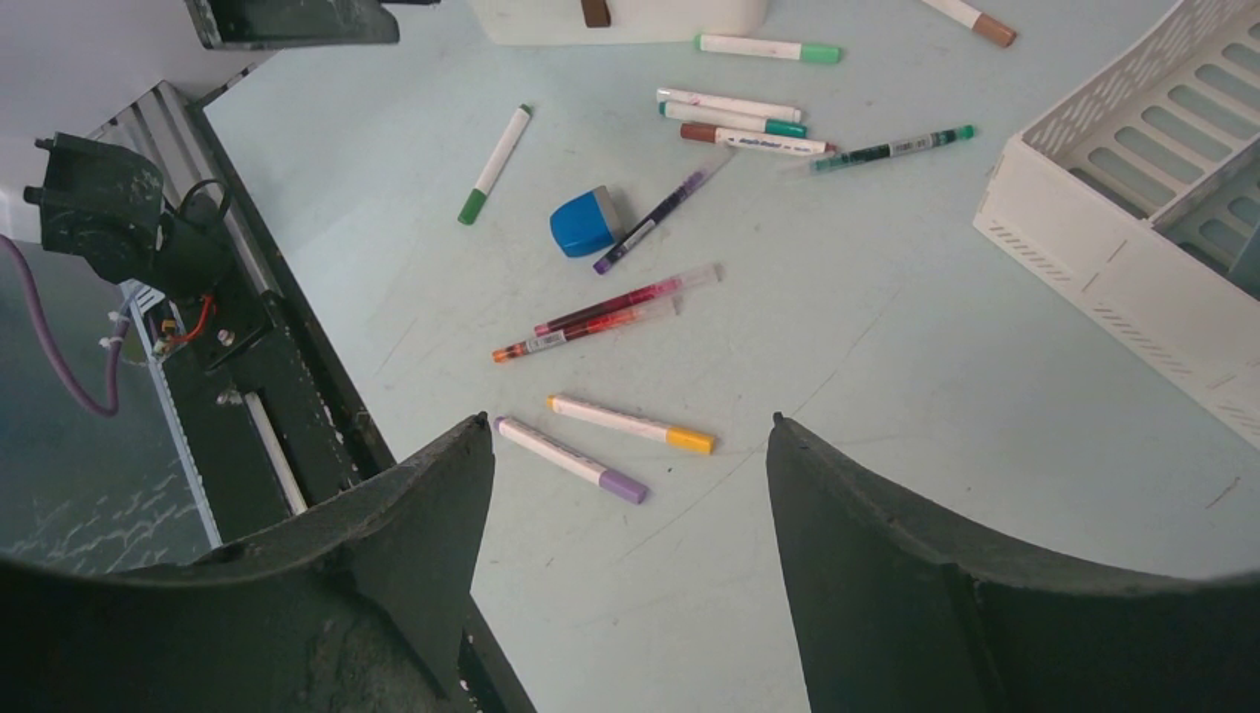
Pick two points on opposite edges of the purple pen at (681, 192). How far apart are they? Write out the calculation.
True size: about 14.5 cm
Opposite edges: (597, 272), (728, 149)
Size in the image = sqrt((728 - 597)^2 + (272 - 149)^2) = 180 px
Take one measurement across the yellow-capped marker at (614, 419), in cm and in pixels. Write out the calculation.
True size: about 12.2 cm
Opposite edges: (548, 402), (714, 446)
Size in the image = sqrt((714 - 548)^2 + (446 - 402)^2) = 172 px
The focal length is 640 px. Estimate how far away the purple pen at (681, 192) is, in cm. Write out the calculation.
Distance from the camera = focal length * true size / size in the image = 640 * 14.5 / 180 = 51.6 cm
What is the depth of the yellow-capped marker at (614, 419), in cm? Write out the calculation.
Distance from the camera = focal length * true size / size in the image = 640 * 12.2 / 172 = 45.4 cm
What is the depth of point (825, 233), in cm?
46.2
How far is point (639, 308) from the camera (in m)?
0.475
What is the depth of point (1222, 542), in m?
0.341
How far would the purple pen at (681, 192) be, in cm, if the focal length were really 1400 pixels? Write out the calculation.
Distance from the camera = focal length * true size / size in the image = 1400 * 14.5 / 180 = 112.8 cm
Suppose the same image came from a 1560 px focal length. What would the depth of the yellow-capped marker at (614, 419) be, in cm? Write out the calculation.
Distance from the camera = focal length * true size / size in the image = 1560 * 12.2 / 172 = 110.7 cm
